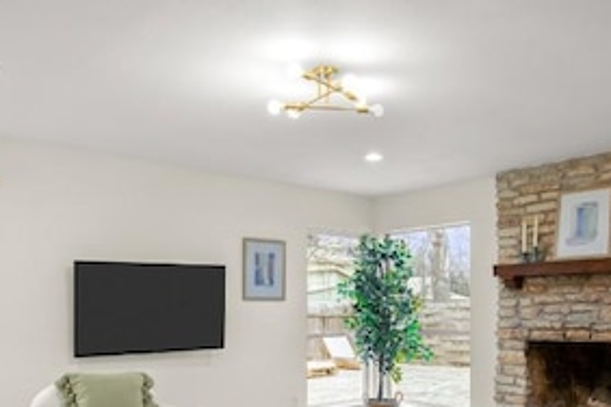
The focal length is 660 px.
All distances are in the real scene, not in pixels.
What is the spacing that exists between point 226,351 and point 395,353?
1641 millimetres

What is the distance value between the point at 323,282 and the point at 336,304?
0.93 ft

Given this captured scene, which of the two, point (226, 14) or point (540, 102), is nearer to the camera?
point (226, 14)

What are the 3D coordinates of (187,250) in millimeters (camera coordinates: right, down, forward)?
(-974, 411, 5494)

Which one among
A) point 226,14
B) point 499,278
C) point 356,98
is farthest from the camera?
point 499,278

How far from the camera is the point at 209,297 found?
5.49m

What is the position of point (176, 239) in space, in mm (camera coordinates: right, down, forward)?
(-1051, 319, 5445)

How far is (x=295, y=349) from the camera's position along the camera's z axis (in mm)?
6086

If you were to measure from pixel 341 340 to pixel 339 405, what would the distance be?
2.18 feet

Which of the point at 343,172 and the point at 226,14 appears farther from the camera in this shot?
the point at 343,172

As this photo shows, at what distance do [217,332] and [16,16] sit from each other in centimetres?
330

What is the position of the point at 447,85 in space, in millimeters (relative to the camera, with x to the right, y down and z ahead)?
(741, -590, 3505)

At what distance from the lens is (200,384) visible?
5.40 meters

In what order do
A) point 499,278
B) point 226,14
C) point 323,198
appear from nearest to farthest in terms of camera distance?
point 226,14
point 499,278
point 323,198

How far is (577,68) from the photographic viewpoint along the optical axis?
3230 millimetres

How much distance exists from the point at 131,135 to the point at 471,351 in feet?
11.4

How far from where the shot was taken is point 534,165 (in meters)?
5.37

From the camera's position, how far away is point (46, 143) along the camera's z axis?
4.84 metres

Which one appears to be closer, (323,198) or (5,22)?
(5,22)

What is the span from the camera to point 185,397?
5.29 m

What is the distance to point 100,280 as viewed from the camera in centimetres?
491

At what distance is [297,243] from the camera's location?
6.23 metres

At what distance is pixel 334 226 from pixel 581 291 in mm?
2479
